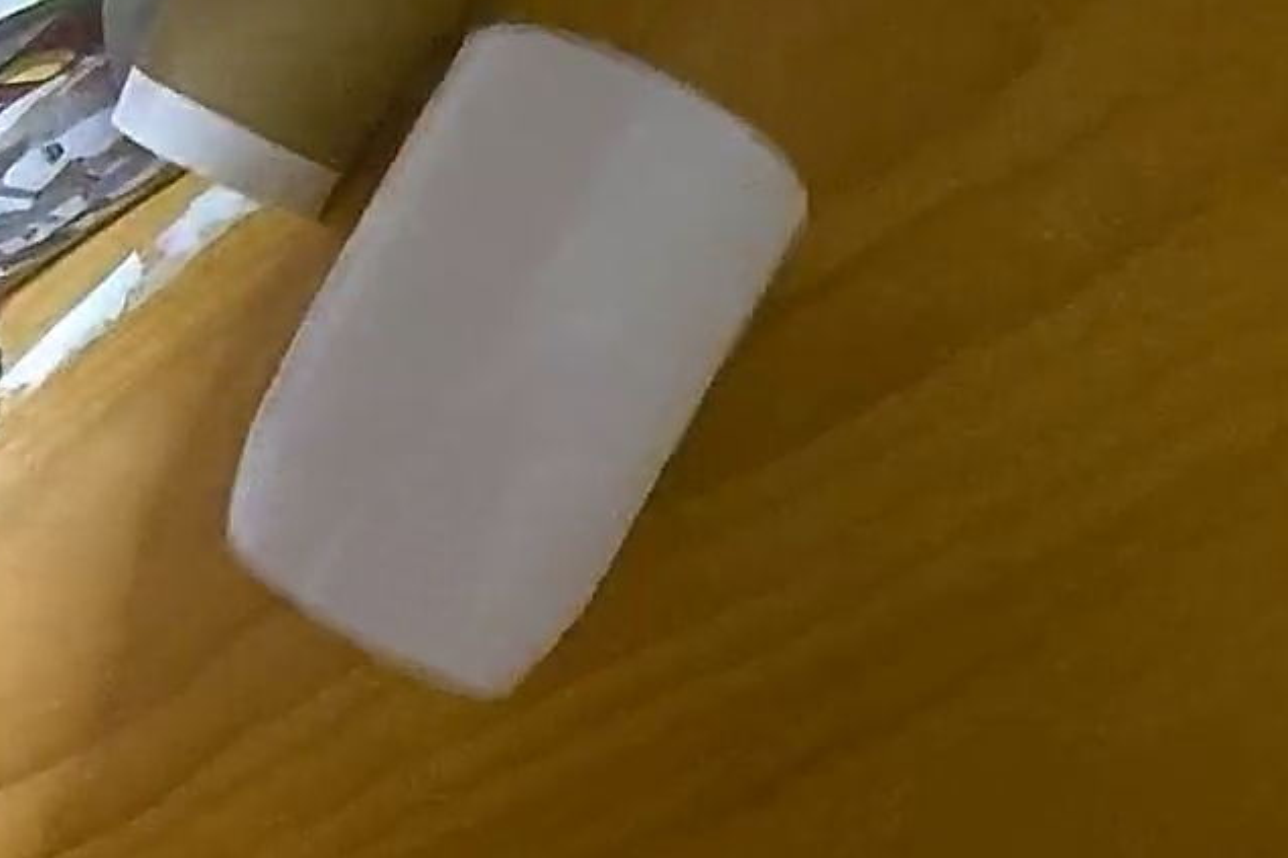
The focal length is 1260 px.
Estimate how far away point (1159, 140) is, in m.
0.191
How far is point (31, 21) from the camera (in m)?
0.248
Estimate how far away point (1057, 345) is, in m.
0.187
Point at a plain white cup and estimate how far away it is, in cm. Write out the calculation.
Position in the image: (579, 230)
Edges: (348, 636), (663, 75)
Size in the image = sqrt((663 - 348)^2 + (636 - 75)^2) = 643 px
Actual size: about 9.0 cm
Depth = focal length * actual size / size in the image = 1260 * 9.0 / 643 = 17.6 cm
